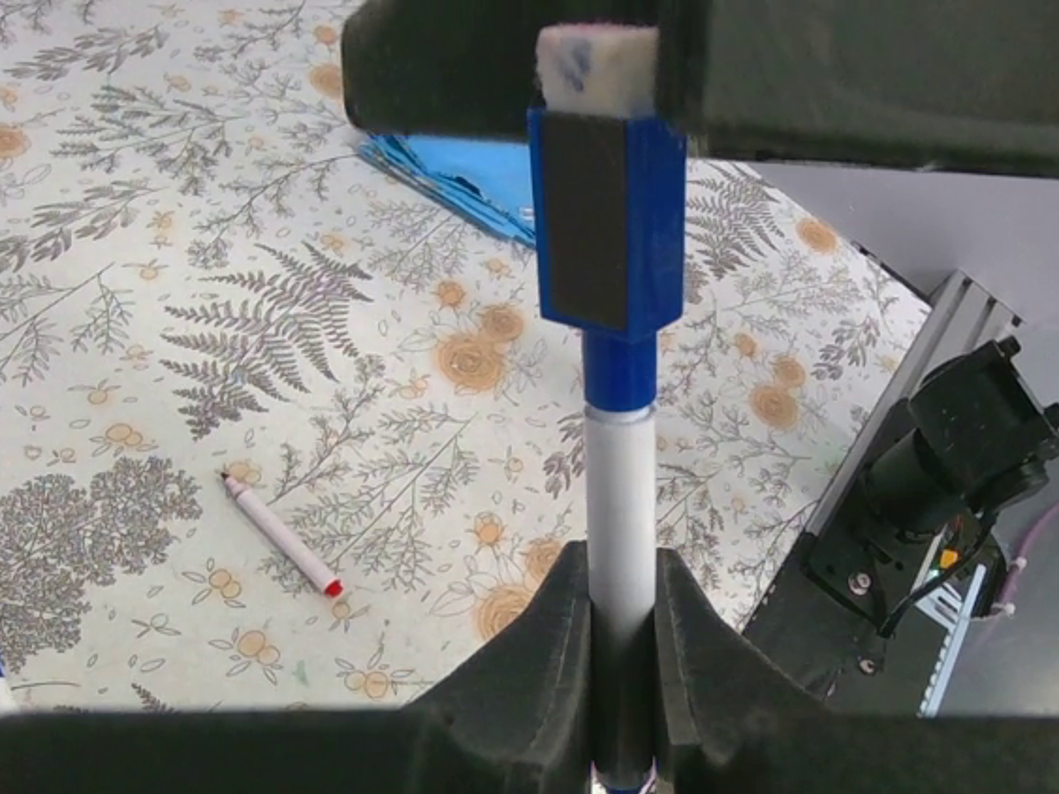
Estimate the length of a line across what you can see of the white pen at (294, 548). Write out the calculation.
Physical size ≈ 8.7 cm
Edges: (222, 476), (339, 593)
Apparent size = √((339 − 222)² + (593 − 476)²) = 165 px
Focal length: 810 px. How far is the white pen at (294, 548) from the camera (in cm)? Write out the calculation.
Depth = focal length × physical size ÷ apparent size = 810 × 8.7 ÷ 165 = 42.7 cm
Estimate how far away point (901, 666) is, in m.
0.508
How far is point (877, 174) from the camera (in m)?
0.764
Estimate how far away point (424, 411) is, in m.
0.480
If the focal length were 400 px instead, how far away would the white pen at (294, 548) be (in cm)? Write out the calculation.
Depth = focal length × physical size ÷ apparent size = 400 × 8.7 ÷ 165 = 21.1 cm
